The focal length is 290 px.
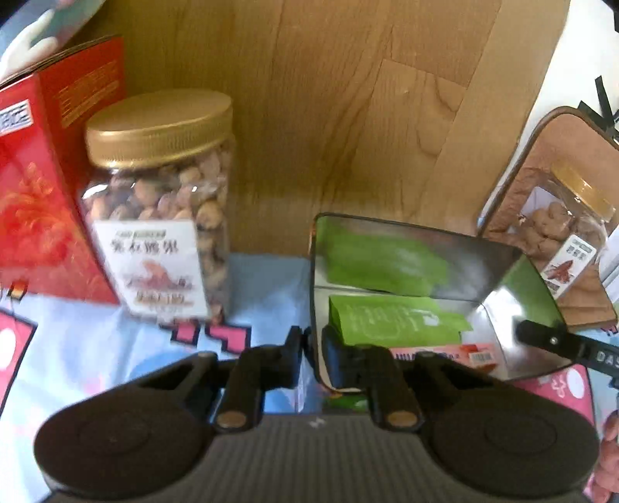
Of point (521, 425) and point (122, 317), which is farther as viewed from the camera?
point (122, 317)

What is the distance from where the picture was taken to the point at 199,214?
0.467ft

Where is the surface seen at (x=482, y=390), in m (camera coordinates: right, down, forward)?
(0.045, 0.034, 0.064)

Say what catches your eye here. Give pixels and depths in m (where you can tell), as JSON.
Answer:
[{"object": "red carton", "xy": [46, 201]}, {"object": "cartoon-print cloth", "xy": [96, 348], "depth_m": 0.169}, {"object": "open box", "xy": [499, 267]}]

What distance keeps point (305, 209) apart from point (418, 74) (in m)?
0.177

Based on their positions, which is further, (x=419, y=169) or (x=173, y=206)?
(x=419, y=169)

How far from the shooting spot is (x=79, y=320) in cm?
17.8

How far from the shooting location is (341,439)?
0.053m

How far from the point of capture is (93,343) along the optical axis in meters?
0.171

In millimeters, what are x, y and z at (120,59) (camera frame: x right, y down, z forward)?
(-141, -148, 129)

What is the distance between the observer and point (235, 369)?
0.082 m

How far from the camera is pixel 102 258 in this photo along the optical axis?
0.145 meters

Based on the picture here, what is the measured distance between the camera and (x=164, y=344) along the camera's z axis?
7.43 inches

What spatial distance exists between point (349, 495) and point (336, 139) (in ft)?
0.867

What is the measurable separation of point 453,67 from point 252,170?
216 millimetres

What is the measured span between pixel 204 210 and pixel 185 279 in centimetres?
4.8

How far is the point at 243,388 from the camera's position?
0.071 m
